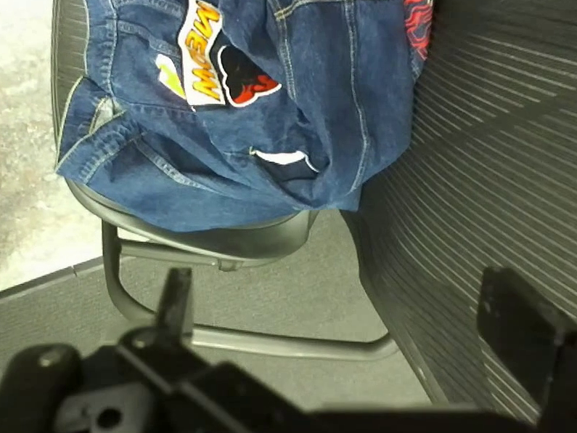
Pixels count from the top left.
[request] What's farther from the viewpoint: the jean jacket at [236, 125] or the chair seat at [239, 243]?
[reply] The chair seat.
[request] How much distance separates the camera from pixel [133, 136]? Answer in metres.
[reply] About 0.70 metres.
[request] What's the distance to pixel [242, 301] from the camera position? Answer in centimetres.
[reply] About 143 centimetres.
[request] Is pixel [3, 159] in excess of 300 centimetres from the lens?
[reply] No.
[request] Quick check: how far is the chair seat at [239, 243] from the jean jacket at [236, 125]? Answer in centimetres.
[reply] About 26 centimetres.
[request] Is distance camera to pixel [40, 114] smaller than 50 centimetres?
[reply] No.
